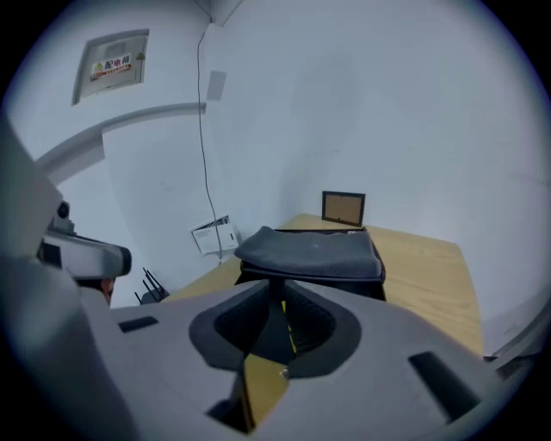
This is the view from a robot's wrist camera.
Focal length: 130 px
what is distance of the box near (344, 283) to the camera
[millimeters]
170 mm or so.
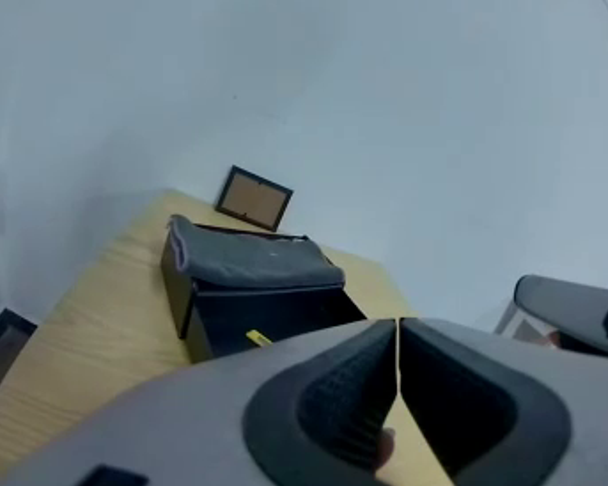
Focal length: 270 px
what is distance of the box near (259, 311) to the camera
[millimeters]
381 mm or so.
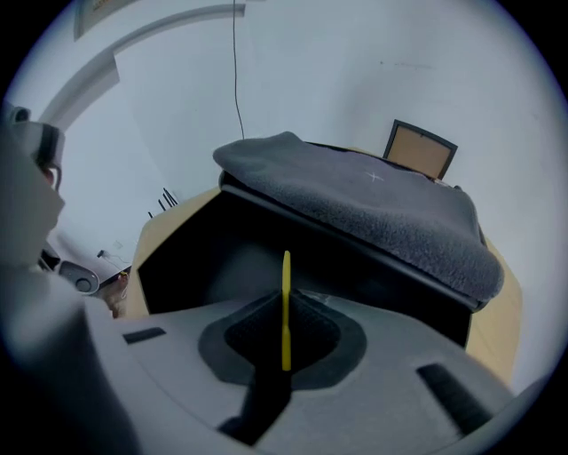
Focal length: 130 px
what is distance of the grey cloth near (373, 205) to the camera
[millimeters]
70 mm or so.
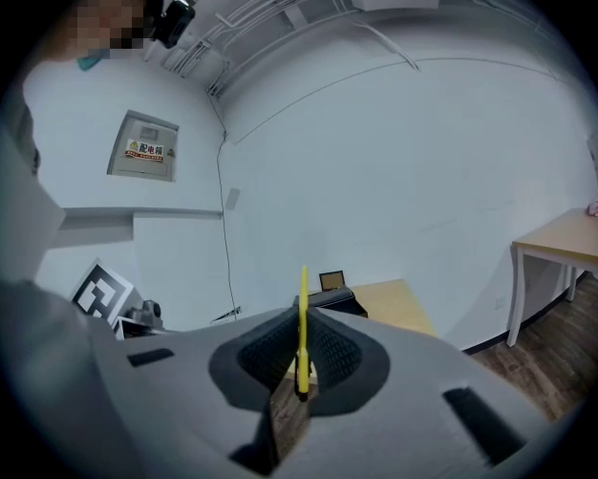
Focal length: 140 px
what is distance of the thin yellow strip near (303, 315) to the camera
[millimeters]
109 mm or so.
